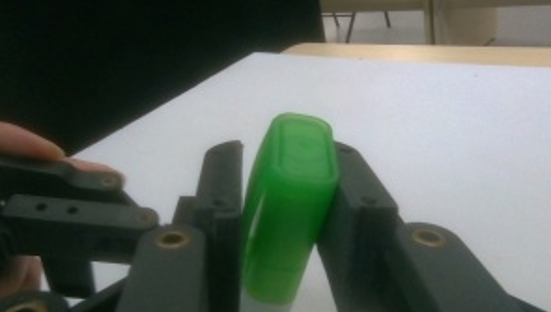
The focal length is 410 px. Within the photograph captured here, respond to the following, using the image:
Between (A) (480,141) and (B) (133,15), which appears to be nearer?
(A) (480,141)

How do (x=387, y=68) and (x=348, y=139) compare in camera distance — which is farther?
(x=387, y=68)

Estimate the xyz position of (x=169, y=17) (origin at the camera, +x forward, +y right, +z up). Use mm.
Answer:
(1006, -271, 353)

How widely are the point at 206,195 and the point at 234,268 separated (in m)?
0.015

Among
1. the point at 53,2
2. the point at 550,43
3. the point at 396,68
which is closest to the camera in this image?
the point at 396,68

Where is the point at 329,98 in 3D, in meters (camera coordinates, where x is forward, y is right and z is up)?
(0.434, 0.056, 0.061)

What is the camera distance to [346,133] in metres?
0.366

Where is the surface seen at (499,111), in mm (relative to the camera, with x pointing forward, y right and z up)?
(341, 180, 37)

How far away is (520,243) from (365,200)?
196mm

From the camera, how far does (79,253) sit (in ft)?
0.435

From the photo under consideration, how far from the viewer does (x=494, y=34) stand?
2.040m

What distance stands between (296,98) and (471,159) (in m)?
0.205

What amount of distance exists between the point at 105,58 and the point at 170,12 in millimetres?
236

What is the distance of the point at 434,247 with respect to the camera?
6.9cm

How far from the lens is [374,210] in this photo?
7.5 centimetres

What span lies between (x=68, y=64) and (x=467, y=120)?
75.8cm

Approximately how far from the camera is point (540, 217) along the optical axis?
24.2cm

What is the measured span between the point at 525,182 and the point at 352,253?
24.0 cm

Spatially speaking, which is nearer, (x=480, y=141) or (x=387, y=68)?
(x=480, y=141)

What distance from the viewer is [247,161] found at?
36.2 centimetres

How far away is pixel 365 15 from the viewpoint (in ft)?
8.992

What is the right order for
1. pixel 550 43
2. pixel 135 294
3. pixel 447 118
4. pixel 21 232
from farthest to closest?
pixel 550 43 → pixel 447 118 → pixel 21 232 → pixel 135 294

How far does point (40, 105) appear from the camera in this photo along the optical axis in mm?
770
